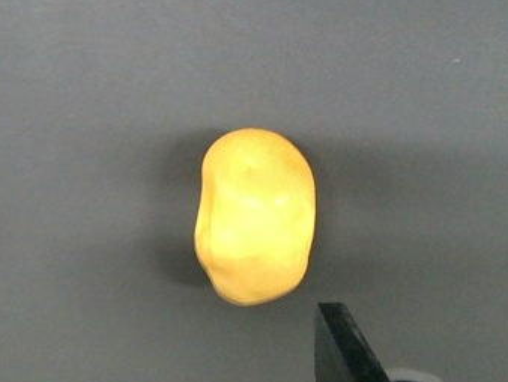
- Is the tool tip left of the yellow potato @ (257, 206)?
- yes
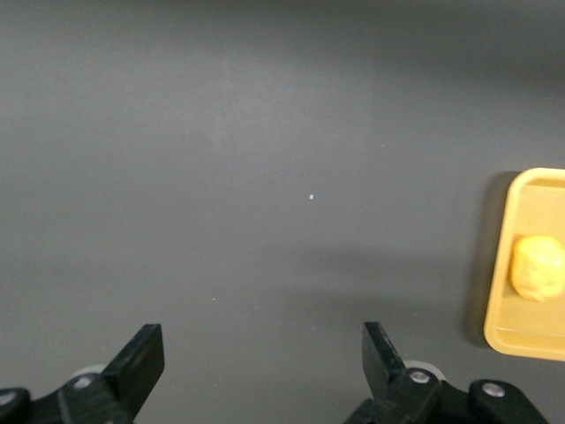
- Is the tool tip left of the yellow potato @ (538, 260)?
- yes
